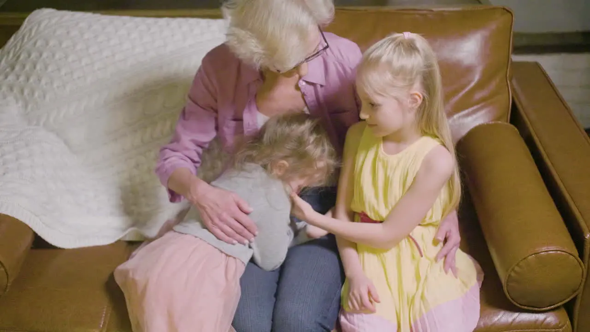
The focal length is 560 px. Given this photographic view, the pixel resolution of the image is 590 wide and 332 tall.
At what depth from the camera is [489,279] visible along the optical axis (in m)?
1.34

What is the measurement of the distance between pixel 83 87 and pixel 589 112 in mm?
2109

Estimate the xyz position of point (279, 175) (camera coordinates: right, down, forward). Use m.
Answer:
(-0.04, 0.02, 1.36)

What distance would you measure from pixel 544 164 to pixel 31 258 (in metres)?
1.34

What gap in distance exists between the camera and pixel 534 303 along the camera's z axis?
1.22 meters

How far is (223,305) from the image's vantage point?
1.23 m

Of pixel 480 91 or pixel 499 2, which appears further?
pixel 499 2

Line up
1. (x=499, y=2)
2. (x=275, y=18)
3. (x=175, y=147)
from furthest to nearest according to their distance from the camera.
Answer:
(x=499, y=2) > (x=175, y=147) > (x=275, y=18)

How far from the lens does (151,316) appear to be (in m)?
1.20

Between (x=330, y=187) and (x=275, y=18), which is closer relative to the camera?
(x=275, y=18)

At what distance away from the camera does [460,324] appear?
4.00ft

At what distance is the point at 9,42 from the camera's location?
1.77 m

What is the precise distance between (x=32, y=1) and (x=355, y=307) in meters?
1.91

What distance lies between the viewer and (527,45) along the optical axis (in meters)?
2.40

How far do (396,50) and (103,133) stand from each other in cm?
91

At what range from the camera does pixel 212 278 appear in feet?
4.11

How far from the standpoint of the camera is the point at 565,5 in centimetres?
239

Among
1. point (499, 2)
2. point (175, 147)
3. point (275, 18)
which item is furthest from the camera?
point (499, 2)

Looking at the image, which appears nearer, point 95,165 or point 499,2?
point 95,165

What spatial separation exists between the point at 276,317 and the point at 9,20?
1.57 metres

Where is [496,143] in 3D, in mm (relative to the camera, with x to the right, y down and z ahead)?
(526, -58, 1465)

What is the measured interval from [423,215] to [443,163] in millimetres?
128

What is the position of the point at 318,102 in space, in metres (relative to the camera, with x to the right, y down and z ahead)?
(0.06, -0.16, 1.45)
